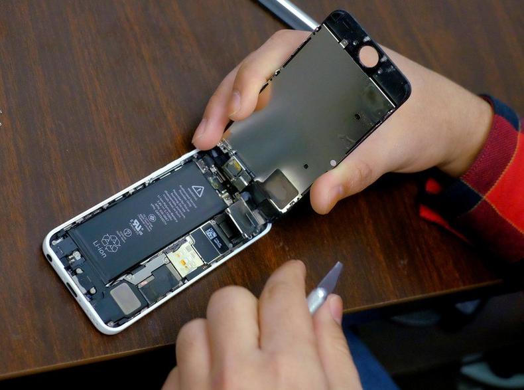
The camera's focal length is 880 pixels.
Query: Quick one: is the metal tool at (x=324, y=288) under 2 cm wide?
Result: yep
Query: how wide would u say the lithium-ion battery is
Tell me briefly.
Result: 3.1 cm
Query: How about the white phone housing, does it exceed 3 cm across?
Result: yep
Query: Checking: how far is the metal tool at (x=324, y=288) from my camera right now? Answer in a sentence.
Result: It's roughly 44.6 cm from the lens.
